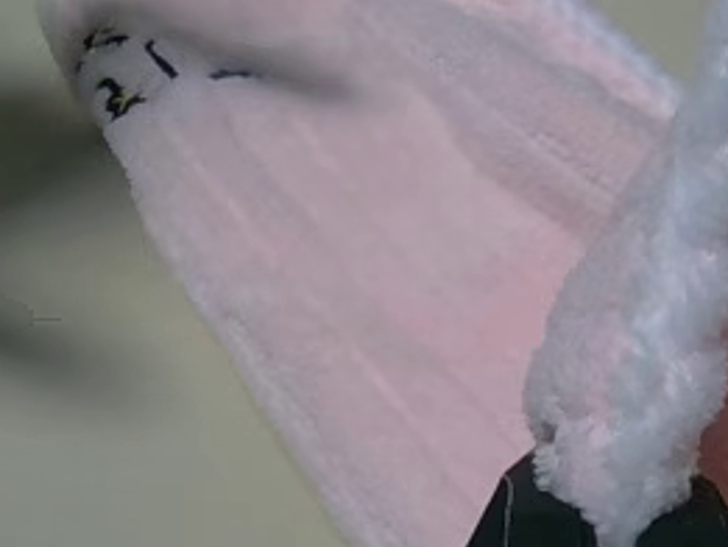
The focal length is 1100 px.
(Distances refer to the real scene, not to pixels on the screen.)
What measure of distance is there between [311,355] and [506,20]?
104 millimetres

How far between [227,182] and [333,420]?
0.073 m

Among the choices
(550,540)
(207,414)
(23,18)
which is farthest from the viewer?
(23,18)

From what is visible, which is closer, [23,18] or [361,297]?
[361,297]

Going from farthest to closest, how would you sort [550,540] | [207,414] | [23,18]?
1. [23,18]
2. [207,414]
3. [550,540]

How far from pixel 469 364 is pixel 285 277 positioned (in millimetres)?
47

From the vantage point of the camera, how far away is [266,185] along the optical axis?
242mm

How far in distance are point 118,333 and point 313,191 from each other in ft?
0.163

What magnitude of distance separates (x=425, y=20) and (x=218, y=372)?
0.102 meters

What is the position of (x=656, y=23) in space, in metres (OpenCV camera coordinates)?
(0.076, -0.064, 0.283)

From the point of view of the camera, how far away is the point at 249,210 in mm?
236

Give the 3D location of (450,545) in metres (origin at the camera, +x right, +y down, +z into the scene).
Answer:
(0.013, 0.041, 0.164)

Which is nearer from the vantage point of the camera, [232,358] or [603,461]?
[603,461]

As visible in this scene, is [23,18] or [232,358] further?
[23,18]

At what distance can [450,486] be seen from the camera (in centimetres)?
17.2

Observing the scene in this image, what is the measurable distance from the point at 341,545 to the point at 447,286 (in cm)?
5.5

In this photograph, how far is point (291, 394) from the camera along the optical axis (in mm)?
198

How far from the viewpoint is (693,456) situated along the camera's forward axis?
10.3 centimetres

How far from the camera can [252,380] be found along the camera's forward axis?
8.11 inches

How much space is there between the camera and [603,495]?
0.103 m

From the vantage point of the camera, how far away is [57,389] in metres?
0.220

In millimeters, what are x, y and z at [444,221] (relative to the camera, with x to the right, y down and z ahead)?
(17, -10, 219)

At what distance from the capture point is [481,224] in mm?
214
